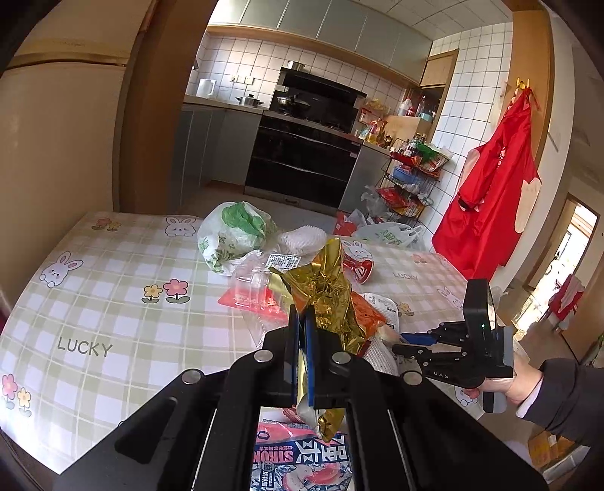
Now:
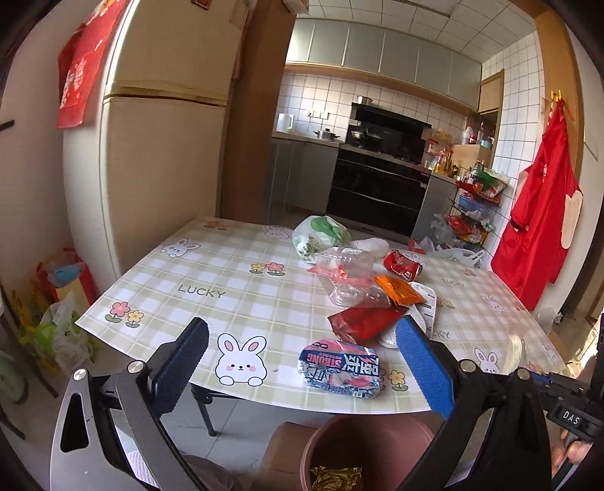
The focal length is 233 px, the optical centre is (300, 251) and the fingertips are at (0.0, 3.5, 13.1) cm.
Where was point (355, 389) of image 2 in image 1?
[322, 489]
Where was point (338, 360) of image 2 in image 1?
[288, 450]
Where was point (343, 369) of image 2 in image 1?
[298, 462]
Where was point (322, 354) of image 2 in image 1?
[264, 447]
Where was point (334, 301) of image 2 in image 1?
[257, 342]
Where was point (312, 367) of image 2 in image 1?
[254, 470]
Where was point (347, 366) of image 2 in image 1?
[302, 457]
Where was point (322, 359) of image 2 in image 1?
[265, 455]
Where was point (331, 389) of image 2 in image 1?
out of view
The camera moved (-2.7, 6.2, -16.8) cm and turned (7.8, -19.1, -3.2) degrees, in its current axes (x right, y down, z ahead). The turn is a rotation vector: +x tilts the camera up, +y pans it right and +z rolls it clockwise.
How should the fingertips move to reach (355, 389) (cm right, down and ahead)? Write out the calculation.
In image 1: (322, 489)
Lens distortion: too large to triangulate
Depth by eye ≈ 25.3 cm
Right of the camera ≈ 7.0 cm
Down from the camera ≈ 17.7 cm
From the fingertips = (right, down, depth) − fingertips = (7.0, 17.7, 25.3) − (0.0, 3.5, 13.1) = (7.0, 14.2, 12.2) cm
Between the fingers? no
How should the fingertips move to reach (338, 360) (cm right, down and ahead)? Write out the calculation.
In image 1: (288, 450)
Lens distortion: too large to triangulate
Depth by eye ≈ 30.0 cm
Right of the camera ≈ 5.4 cm
Down from the camera ≈ 15.4 cm
From the fingertips = (right, down, depth) − fingertips = (5.4, 15.4, 30.0) − (0.0, 3.5, 13.1) = (5.4, 11.9, 16.9) cm
Between the fingers? no
